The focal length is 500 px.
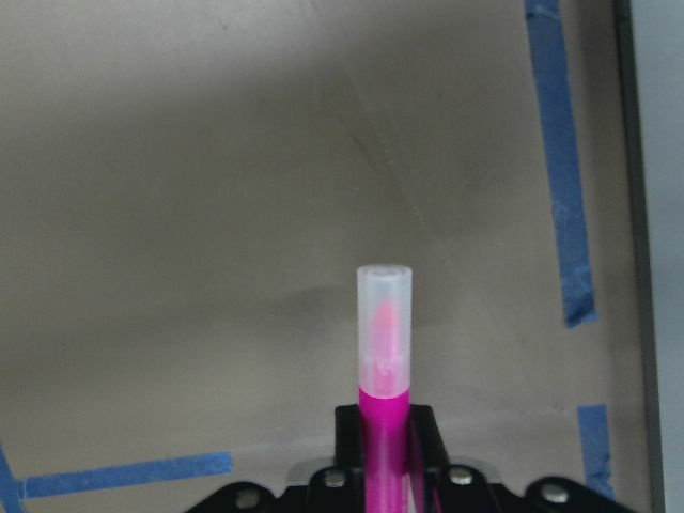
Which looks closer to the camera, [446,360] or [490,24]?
[490,24]

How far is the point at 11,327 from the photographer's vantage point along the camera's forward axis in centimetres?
19.4

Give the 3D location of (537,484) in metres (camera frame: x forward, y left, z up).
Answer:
(0.108, -0.042, -0.049)

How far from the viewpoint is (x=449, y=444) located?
0.189 meters

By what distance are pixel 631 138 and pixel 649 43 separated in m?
0.027

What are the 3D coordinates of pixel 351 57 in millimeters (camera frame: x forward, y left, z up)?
(159, -2, 65)

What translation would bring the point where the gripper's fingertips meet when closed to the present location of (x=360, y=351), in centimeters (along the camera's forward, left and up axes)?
(-1.1, 0.8, 2.9)

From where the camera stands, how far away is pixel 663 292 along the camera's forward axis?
0.516ft

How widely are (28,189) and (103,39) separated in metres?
0.061

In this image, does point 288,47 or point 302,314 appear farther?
point 302,314

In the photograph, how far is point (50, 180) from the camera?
17.8 centimetres

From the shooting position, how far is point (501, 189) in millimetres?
165

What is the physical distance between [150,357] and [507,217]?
14.2cm

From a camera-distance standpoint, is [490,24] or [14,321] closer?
[490,24]

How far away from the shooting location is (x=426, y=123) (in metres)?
0.162

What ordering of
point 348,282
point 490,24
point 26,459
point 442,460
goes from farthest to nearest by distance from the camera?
point 26,459 → point 348,282 → point 490,24 → point 442,460

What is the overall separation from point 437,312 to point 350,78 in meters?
0.085

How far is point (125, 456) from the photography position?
8.04 inches

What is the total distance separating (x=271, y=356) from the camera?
0.187 meters

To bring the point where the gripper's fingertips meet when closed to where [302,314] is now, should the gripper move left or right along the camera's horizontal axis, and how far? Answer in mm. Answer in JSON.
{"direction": "left", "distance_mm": 28}

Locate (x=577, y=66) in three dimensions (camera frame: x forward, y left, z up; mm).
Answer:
(154, -72, 60)

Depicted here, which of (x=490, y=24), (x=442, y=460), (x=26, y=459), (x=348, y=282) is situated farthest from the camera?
(x=26, y=459)

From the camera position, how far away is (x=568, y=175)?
0.162m

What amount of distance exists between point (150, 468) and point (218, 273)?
0.092m

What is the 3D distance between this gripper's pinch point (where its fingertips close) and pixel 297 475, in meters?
0.057

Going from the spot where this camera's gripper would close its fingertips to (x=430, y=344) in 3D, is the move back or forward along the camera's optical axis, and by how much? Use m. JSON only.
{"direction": "forward", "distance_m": 0.020}

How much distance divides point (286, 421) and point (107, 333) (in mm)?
77
